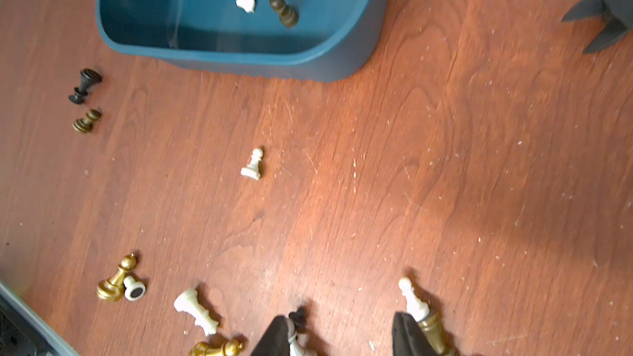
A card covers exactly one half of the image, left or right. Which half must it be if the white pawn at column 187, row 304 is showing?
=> Right
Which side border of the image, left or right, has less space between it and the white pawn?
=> Left
